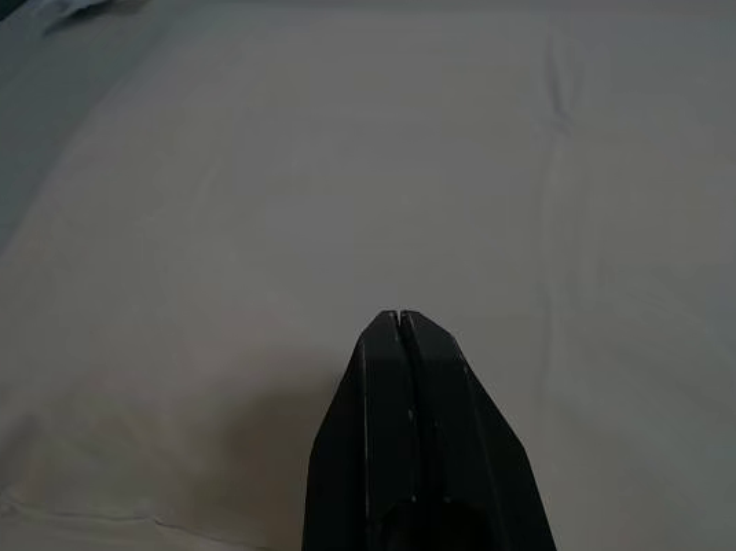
What's the range from the camera to the spot at <117, 345>?
[A] 449 mm [B] 136 mm [C] 247 mm [D] 817 mm
C
Along the viewing direction, how far away is the spot at <105, 212>?
[A] 499 mm [B] 883 mm [C] 159 mm [D] 282 mm
D
how far is it the spot at <80, 217> to the spot at <351, 371>
[A] 247 mm [B] 133 mm
A
The spot at <80, 217> and the spot at <561, 304>: which is further from the camera?
[A] the spot at <80, 217> [B] the spot at <561, 304>
A
